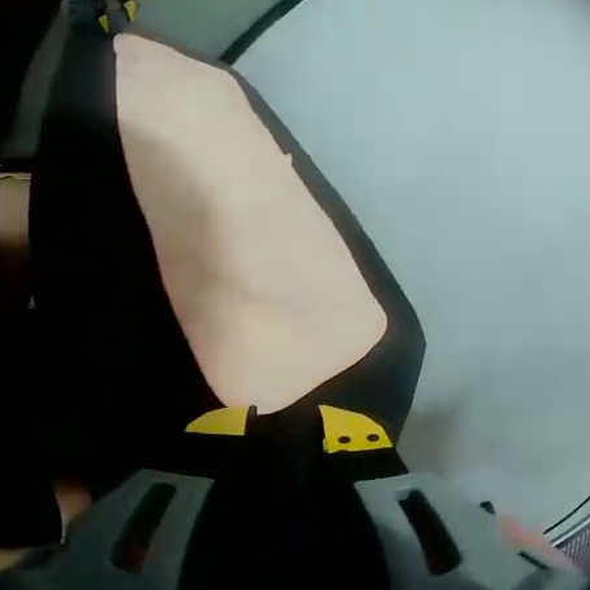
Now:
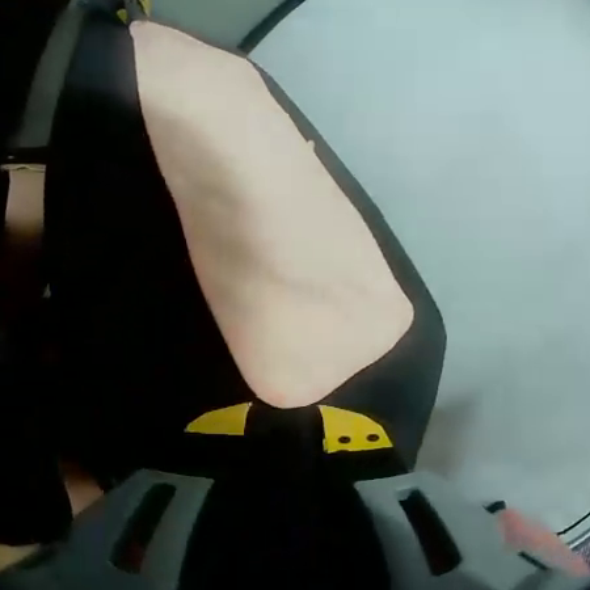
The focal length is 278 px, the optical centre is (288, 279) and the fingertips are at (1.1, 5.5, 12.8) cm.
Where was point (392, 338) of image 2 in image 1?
[365, 346]
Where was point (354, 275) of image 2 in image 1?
[327, 287]
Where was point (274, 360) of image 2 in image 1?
[243, 372]
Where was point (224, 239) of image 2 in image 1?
[198, 259]
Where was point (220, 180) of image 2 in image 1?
[195, 201]
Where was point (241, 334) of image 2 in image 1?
[212, 351]
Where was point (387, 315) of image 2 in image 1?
[361, 323]
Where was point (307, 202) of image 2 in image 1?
[281, 218]
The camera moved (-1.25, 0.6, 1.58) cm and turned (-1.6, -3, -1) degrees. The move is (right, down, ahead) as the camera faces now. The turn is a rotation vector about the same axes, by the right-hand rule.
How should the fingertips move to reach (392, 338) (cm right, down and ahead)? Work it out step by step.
Same point in image 1: (365, 346)
Lens distortion: too large to triangulate
Depth by eye ≈ 30.8 cm
Right of the camera ≈ 12.3 cm
Down from the camera ≈ 7.0 cm
From the fingertips = (right, down, depth) - fingertips = (12.3, 7.0, 30.8) - (1.1, 5.5, 12.8) = (11.2, 1.5, 18.0) cm
Between the fingers? no
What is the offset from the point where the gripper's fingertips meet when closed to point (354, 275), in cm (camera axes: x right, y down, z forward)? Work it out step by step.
Same point in image 1: (327, 287)
Lens distortion: too large to triangulate
Depth by eye ≈ 31.9 cm
Right of the camera = (x - centre x) * depth / focal length = (354 - 288) * 31.9 / 278 = 7.6 cm
Down from the camera = (y - centre y) * depth / focal length = (275 - 279) * 31.9 / 278 = -0.5 cm
From the fingertips = (right, down, depth) - fingertips = (7.6, -0.5, 31.9) - (1.1, 5.5, 12.8) = (6.5, -6.0, 19.1) cm
Between the fingers? no
